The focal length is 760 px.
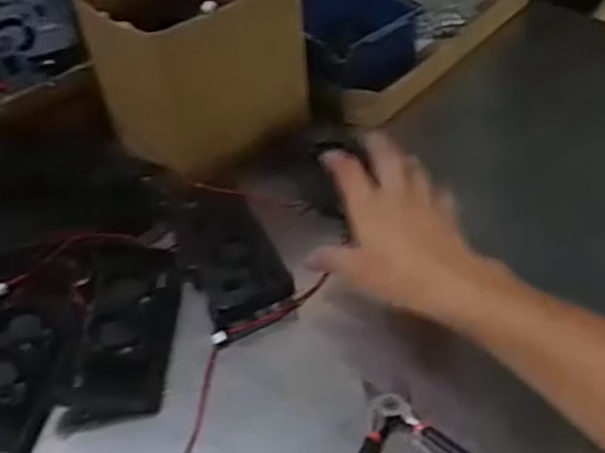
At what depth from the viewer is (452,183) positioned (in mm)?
842

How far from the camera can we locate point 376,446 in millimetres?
466

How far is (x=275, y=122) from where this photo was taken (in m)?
0.695

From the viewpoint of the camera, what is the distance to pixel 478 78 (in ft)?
2.866

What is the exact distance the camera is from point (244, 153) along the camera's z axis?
69.3 centimetres

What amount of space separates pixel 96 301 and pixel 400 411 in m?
0.225

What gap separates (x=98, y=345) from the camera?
1.731 feet

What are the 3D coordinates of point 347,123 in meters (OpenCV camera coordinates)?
(0.045, -0.098, 0.725)

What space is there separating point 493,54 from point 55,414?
2.052 feet

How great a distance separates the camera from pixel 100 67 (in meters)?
0.671

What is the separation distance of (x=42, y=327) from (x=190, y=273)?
112 millimetres

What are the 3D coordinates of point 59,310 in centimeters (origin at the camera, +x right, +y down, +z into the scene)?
(-16.7, 5.9, 54.2)

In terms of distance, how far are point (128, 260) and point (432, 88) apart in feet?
1.329

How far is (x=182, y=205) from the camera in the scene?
1.998 feet

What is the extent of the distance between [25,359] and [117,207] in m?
0.141

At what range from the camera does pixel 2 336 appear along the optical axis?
537mm

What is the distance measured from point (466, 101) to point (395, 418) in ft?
1.517

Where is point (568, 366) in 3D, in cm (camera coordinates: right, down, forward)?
(14.5, 7.7, 40.1)
